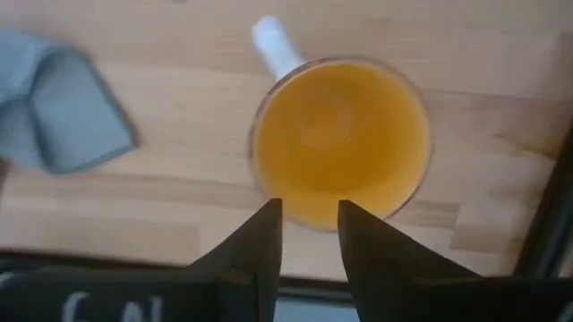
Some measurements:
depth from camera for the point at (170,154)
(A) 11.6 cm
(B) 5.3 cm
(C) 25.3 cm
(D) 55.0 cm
(C) 25.3 cm
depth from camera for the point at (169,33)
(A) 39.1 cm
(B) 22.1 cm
(B) 22.1 cm
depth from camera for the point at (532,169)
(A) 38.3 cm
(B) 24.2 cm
(B) 24.2 cm
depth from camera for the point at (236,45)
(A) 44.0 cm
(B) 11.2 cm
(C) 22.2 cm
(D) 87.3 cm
(C) 22.2 cm
